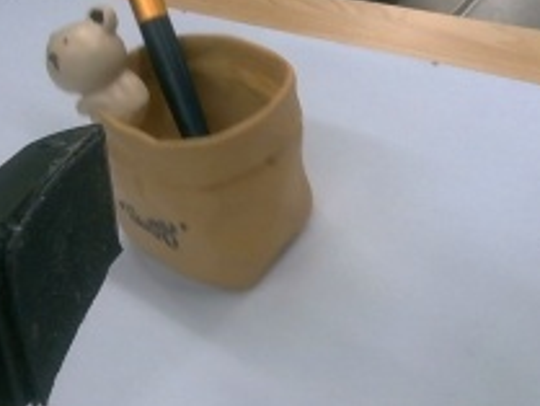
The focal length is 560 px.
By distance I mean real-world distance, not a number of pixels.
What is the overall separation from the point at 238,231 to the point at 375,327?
2.40 inches

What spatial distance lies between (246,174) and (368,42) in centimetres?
24.4

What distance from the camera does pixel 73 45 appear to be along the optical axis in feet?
0.608

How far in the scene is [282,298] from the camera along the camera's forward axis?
0.724 feet

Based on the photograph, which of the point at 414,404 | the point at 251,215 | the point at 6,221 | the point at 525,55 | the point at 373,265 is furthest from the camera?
the point at 525,55

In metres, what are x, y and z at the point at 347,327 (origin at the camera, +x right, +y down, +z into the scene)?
(0.029, 0.045, 0.207)

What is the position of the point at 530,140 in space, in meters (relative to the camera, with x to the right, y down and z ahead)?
(0.128, -0.030, 0.267)

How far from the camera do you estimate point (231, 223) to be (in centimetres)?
20.3

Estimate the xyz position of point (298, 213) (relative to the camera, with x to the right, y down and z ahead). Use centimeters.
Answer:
(1.2, 0.4, 22.8)

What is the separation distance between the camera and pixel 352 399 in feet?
0.614

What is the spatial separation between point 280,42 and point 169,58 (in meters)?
0.175

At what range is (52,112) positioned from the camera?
13.54 inches

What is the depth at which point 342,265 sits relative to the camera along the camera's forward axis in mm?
229

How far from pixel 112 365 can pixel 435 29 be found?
1.046 ft

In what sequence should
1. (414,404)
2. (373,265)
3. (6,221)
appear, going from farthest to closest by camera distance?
(373,265)
(414,404)
(6,221)

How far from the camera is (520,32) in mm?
381

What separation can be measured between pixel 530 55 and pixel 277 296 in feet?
0.837

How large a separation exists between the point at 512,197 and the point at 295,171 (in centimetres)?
10.0

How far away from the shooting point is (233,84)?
23.0cm

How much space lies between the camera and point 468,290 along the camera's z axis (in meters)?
0.210

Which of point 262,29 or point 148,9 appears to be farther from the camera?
point 262,29

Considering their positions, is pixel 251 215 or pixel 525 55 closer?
pixel 251 215

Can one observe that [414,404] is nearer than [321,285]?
Yes
